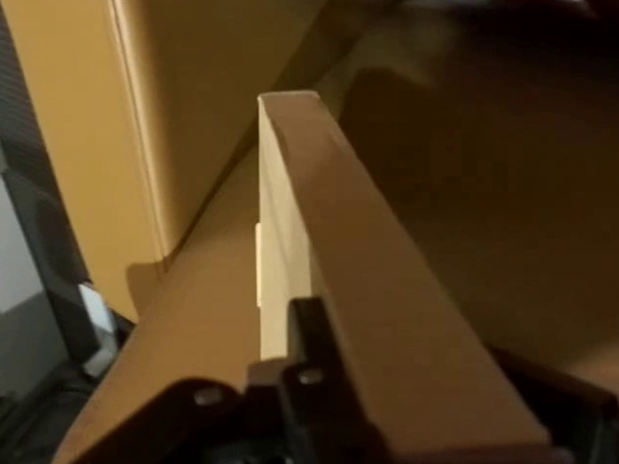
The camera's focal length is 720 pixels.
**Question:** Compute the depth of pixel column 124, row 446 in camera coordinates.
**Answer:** Roughly 10.2 cm

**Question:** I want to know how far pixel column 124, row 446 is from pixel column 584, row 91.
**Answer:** Roughly 46.2 cm

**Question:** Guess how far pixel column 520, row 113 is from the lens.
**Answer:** Roughly 49.3 cm

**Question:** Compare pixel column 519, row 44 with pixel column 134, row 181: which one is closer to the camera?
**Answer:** Pixel column 134, row 181

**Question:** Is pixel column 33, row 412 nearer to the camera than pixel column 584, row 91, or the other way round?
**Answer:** Pixel column 584, row 91

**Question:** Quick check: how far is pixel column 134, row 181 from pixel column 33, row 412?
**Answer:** Roughly 107.6 cm

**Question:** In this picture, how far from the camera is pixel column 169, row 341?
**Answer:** Roughly 43.9 cm

